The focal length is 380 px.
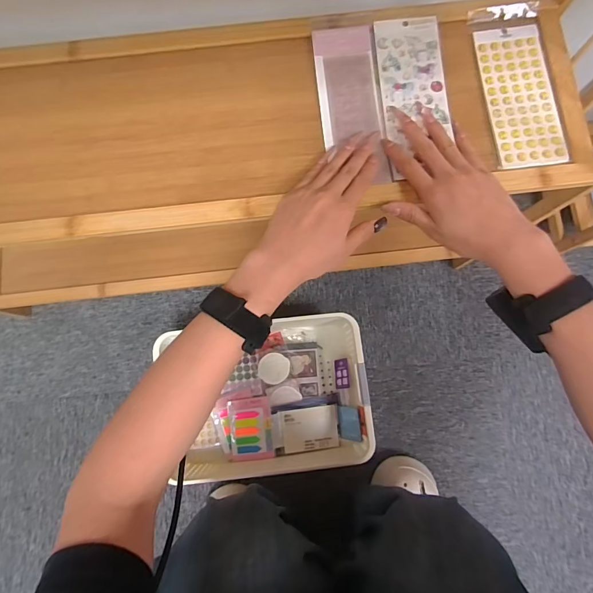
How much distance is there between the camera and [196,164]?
1.352ft

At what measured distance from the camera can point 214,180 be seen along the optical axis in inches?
16.07

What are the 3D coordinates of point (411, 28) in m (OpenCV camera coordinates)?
(0.127, -0.297, 0.425)

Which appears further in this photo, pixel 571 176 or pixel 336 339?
pixel 336 339

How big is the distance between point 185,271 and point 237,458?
1.145 ft

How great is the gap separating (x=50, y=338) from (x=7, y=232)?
436 mm

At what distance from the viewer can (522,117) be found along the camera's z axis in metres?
0.411

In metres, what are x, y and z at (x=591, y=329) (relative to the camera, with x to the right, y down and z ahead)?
(0.234, 0.027, 0.304)

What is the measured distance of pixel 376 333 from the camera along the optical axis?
761mm

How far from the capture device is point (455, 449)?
71.6 centimetres

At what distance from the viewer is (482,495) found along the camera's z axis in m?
0.703

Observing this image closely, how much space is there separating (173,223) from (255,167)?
10.5cm

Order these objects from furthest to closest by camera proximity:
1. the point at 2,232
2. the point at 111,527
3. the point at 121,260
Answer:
the point at 121,260
the point at 2,232
the point at 111,527

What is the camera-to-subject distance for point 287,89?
0.424 meters

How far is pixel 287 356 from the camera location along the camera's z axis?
28.75 inches

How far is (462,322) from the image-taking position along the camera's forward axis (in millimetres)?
756

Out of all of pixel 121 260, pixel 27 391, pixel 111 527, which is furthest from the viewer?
pixel 27 391

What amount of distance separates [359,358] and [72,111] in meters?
0.525

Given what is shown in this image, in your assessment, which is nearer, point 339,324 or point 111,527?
point 111,527

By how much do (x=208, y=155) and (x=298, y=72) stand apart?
138 millimetres

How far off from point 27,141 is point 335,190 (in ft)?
1.108

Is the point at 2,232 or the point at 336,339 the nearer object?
the point at 2,232

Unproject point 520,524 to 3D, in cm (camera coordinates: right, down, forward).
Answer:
(40.5, 41.3, 69.3)
